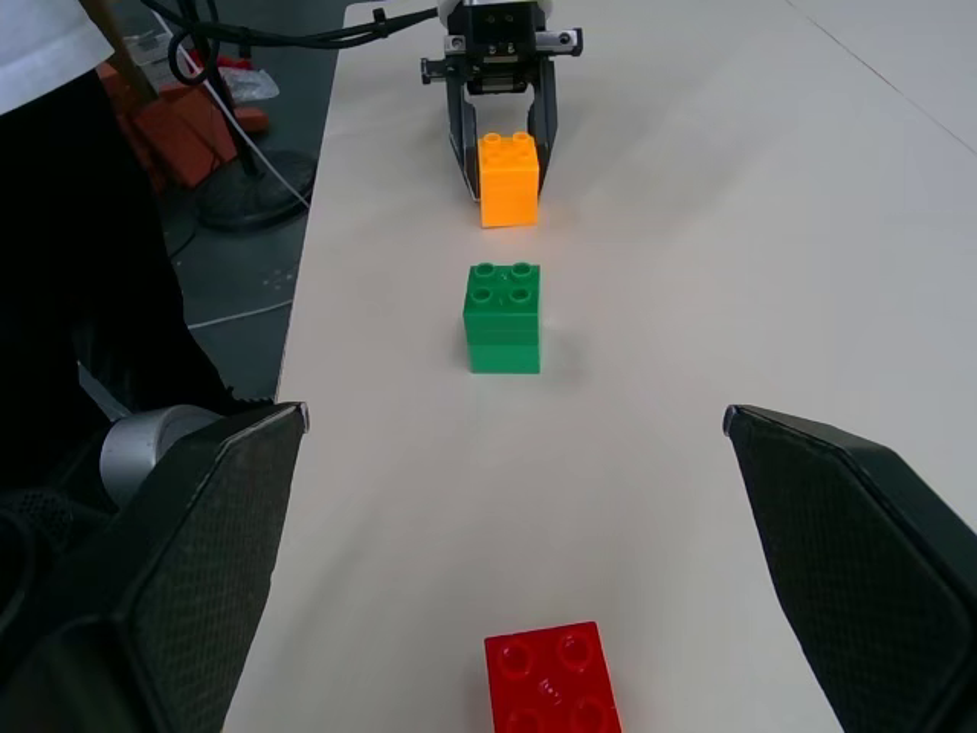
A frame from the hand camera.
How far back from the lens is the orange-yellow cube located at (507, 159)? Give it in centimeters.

31.9 cm

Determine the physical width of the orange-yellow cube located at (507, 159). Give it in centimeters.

3.0 cm

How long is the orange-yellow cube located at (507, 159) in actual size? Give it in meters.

0.045 m

